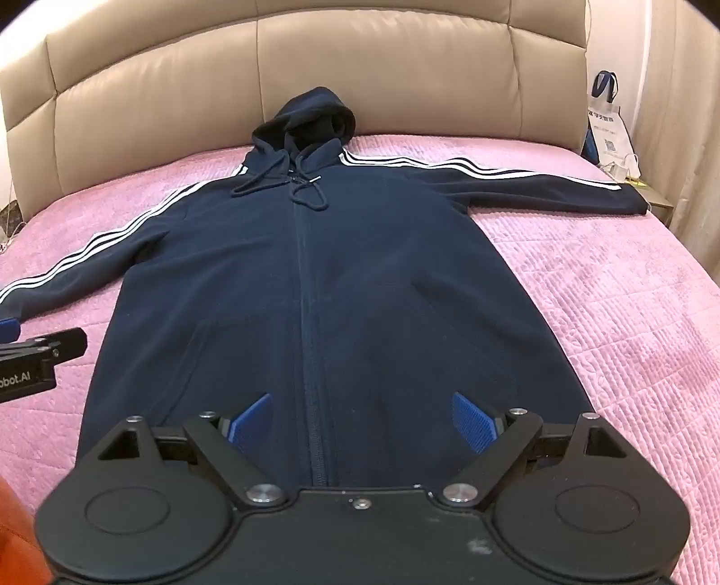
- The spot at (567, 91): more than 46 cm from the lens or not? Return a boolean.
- true
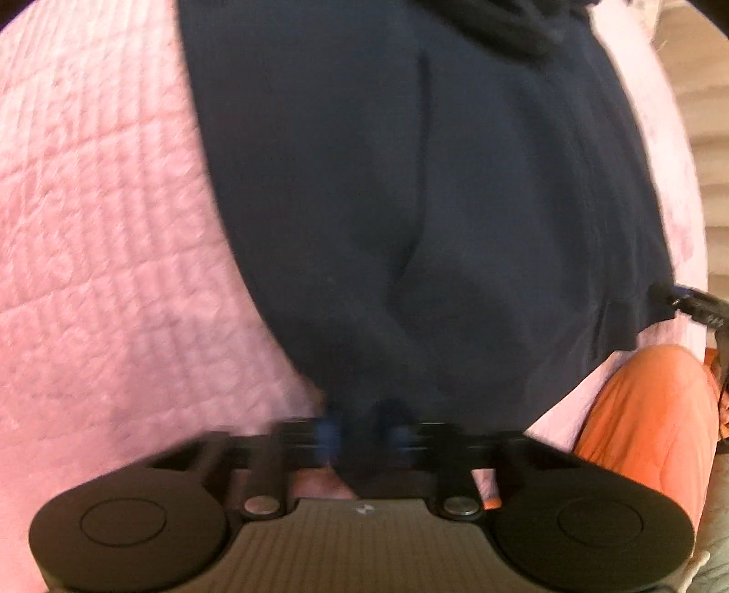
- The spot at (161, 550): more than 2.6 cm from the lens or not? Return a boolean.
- true
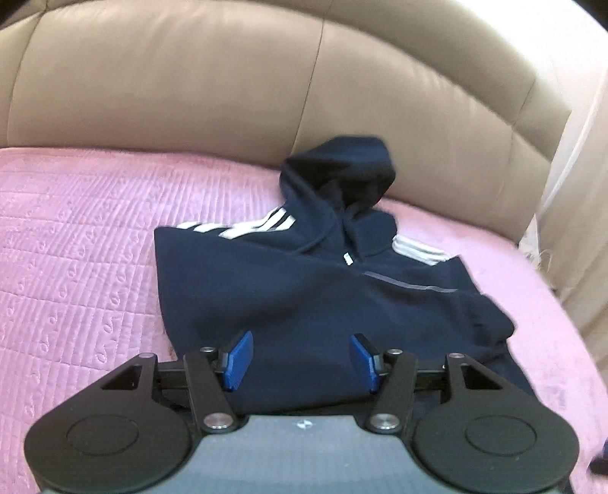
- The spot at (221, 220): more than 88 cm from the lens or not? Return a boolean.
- false
